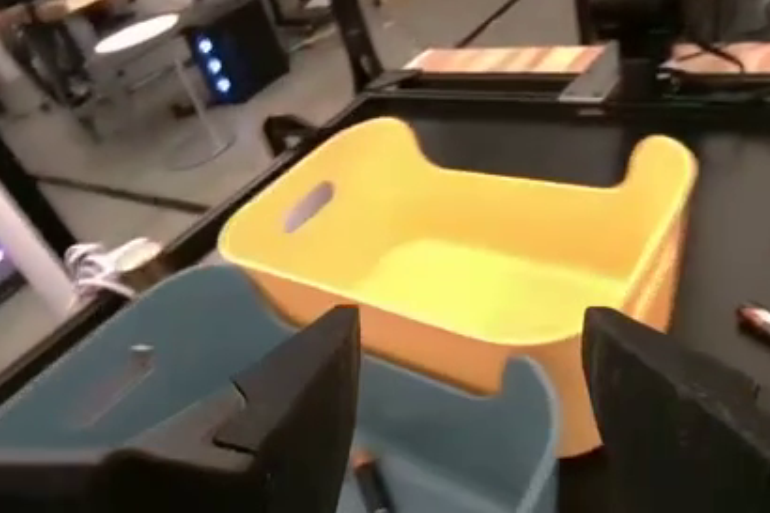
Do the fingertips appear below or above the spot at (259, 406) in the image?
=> above
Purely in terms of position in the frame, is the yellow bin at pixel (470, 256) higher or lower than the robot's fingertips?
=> higher
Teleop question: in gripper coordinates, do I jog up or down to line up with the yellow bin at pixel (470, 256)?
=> down
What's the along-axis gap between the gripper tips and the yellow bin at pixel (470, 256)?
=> 375 mm
